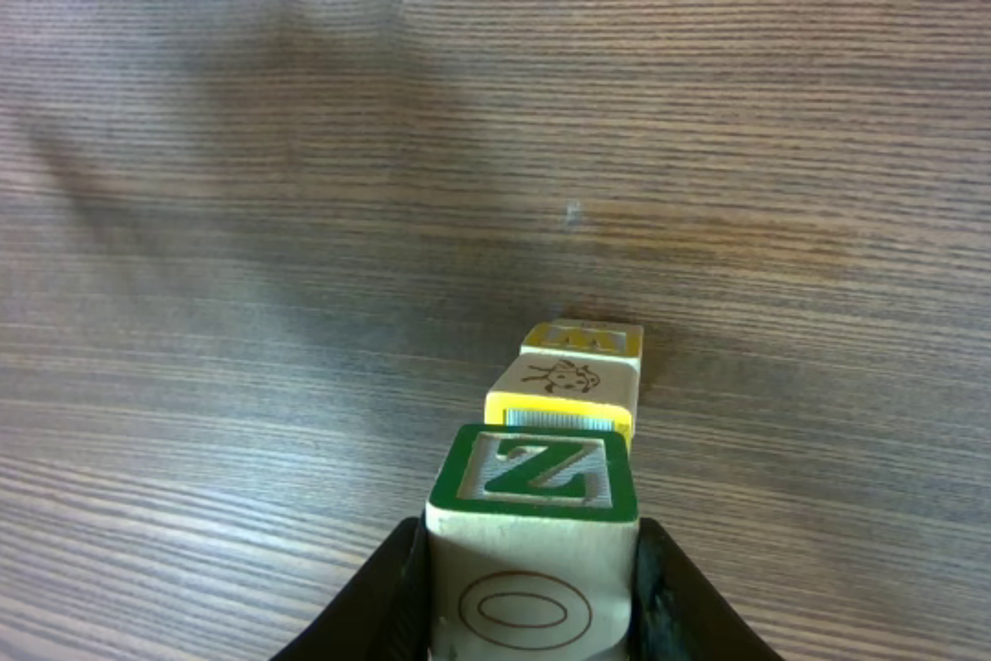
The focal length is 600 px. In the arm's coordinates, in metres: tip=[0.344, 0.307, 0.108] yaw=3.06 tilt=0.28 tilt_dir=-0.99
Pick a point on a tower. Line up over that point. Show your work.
Tower: at (566, 390)
Going straight down, the gripper lands at: (530, 547)
Gap right in the image ≈ 0.002 m
Gap up in the image ≈ 0.016 m
Image right, in the arm's axes = (cos(yaw), sin(yaw)) = (cos(3.06), sin(3.06)) = (-0.997, 0.082)
Image up, in the arm's axes = (-sin(yaw), cos(yaw)) = (-0.082, -0.997)
Move = gap right * image right + gap up * image up = 0.002 * (-0.997, 0.082) + 0.016 * (-0.082, -0.997) = (-0.003, -0.016) m
Goal = tip + move = (0.344, 0.307) + (-0.003, -0.016) = (0.341, 0.291) m
Distance to move = sqrt((-0.003)^2 + (-0.016)^2) = 0.016 m
Lined up before the move (within 0.02 m)? 0.016 < 0.02, so yes
